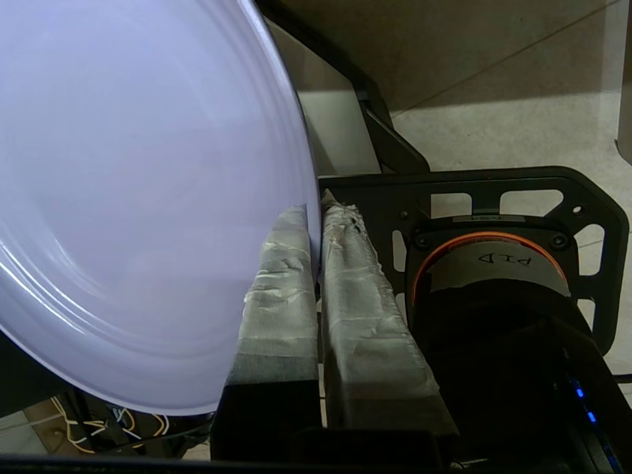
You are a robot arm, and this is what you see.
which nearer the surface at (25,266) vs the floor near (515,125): The surface at (25,266)
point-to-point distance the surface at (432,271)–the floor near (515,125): 46.3 centimeters
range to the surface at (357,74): 51.4 centimeters
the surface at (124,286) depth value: 21.3 centimeters
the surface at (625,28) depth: 54.4 centimeters
